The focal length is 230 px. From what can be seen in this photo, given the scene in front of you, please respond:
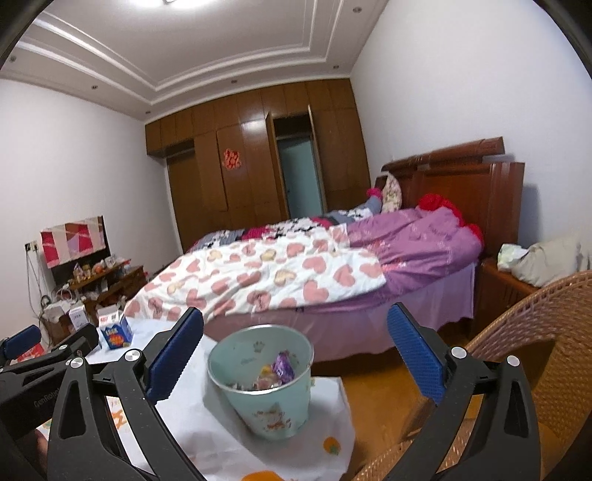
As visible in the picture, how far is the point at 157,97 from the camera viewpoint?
2.62 meters

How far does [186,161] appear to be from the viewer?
388.2cm

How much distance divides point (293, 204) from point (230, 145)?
5.381 feet

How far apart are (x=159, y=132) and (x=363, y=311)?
13.719 ft

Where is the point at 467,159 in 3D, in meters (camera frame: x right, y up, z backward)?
(1.059, 0.504, -1.016)

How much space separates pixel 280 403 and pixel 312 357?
10.7 cm

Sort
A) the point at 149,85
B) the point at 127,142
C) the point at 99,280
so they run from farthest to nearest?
the point at 127,142 → the point at 149,85 → the point at 99,280

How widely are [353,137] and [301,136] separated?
44.76 inches

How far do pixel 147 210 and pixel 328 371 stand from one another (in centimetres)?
365.6

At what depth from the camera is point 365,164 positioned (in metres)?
3.36

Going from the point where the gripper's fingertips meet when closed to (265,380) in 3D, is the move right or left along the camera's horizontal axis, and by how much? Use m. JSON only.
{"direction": "left", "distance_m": 0.067}

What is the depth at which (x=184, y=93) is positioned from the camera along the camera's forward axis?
107.84 inches

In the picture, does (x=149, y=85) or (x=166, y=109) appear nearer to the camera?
(x=149, y=85)

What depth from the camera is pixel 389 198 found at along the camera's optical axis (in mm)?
1958

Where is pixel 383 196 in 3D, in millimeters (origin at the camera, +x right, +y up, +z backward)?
(871, 442, -2039)

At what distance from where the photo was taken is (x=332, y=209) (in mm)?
3454

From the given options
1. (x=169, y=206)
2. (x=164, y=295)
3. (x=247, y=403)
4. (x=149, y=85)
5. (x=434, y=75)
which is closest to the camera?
(x=247, y=403)

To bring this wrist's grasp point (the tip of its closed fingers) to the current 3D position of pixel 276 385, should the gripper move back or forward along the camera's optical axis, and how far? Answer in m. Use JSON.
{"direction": "forward", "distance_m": 0.339}

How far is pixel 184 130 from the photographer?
3219 mm

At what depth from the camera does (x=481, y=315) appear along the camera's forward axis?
32.51 inches

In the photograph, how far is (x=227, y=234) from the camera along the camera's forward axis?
221.5 centimetres

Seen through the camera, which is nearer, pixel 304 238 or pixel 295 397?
pixel 295 397

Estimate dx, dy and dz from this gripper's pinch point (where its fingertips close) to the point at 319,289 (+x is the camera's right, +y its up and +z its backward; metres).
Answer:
(0.108, -0.158, -0.803)

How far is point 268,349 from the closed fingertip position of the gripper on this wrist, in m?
0.46

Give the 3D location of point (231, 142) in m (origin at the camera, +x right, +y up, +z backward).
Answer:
(-0.974, 1.582, -3.277)

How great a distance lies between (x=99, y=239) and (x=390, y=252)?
282.5 centimetres

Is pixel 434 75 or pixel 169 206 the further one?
pixel 169 206
